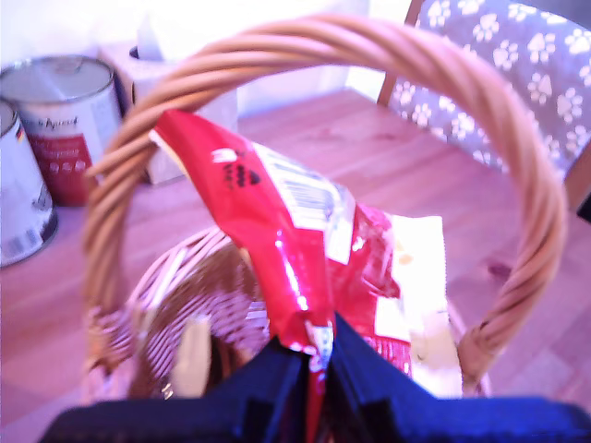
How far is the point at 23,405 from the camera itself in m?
0.284

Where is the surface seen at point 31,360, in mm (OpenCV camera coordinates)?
(-199, 99, 309)

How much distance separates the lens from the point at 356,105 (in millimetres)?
669

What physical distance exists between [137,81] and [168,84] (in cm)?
32.2

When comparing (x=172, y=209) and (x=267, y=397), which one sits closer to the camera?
(x=267, y=397)

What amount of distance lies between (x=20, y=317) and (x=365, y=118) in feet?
1.645

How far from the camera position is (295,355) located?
0.315 feet

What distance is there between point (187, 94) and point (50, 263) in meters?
0.337

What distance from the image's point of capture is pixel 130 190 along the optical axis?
0.411 ft

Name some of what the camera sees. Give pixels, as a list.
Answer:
- pouch (295,249)

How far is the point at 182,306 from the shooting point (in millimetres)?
228

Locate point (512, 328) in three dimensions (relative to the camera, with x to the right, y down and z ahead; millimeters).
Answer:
(79, 38, 157)

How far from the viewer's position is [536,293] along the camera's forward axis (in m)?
0.143

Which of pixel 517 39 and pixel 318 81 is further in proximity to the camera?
pixel 318 81

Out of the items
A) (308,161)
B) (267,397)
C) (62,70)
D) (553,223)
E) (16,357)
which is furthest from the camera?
(308,161)

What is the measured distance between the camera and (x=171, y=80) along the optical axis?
0.369 ft

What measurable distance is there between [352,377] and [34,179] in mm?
380

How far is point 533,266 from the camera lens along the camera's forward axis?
0.138 m
